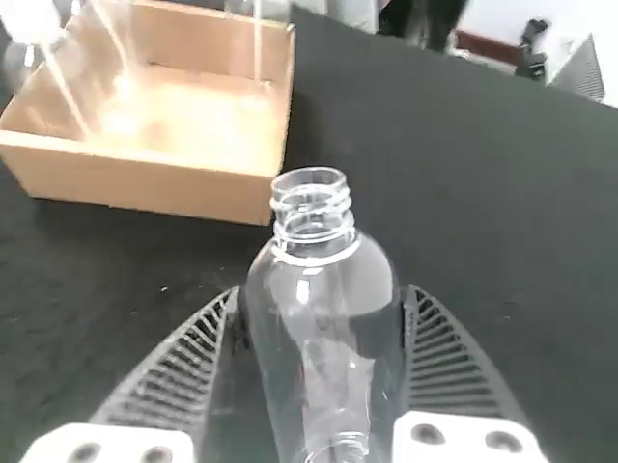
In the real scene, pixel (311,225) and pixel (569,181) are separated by 0.283 m, point to point.
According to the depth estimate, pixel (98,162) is 0.248 m from the camera.
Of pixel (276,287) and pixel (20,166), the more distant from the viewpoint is pixel (20,166).
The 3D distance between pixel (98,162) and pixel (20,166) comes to 0.046 m.
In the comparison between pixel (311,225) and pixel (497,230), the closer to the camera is pixel (311,225).
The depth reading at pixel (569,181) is 0.315 m.
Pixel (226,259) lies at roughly 0.260 m from the camera.
